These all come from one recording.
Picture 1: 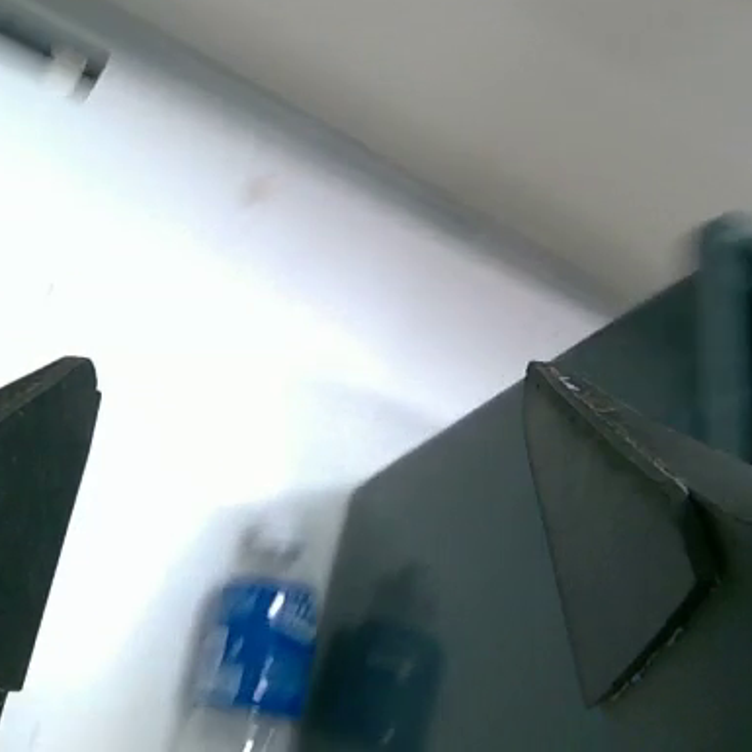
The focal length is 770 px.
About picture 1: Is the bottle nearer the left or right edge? left
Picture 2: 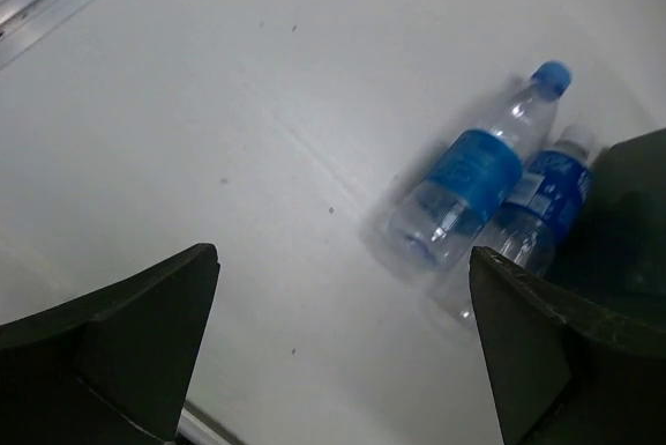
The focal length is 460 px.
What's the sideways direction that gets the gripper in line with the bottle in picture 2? right
